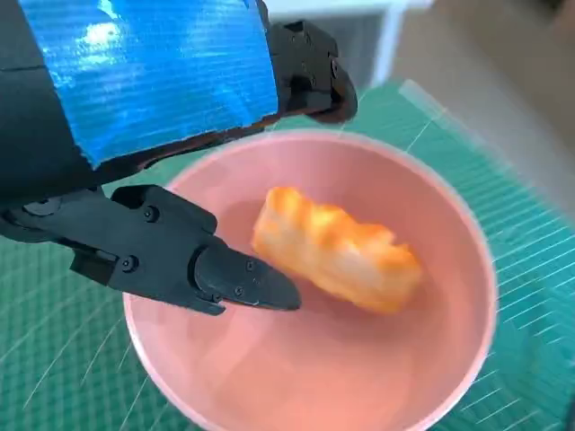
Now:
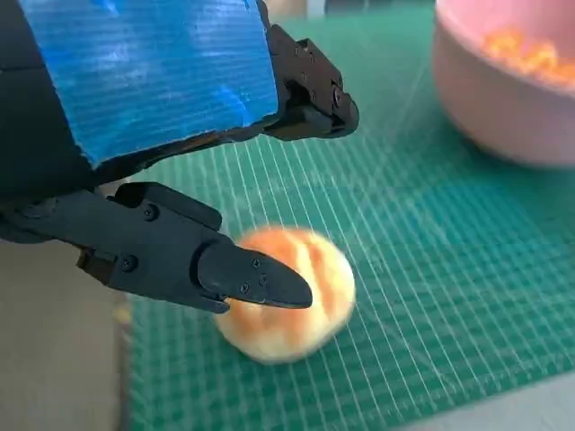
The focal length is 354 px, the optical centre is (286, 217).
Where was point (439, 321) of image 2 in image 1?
out of view
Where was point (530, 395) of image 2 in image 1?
out of view
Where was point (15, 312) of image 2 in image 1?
out of view
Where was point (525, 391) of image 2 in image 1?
out of view
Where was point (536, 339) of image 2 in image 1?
out of view
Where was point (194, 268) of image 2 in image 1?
on the gripper
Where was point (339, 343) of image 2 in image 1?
out of view
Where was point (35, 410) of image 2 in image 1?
out of view
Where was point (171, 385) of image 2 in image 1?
out of view
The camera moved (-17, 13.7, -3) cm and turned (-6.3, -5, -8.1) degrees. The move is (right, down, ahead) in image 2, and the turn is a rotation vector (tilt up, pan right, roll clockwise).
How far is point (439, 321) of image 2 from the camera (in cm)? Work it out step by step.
In image 1: out of view, so can't triangulate
Depth: about 20.9 cm
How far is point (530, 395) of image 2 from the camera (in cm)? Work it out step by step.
In image 1: out of view, so can't triangulate
Depth: about 18.6 cm
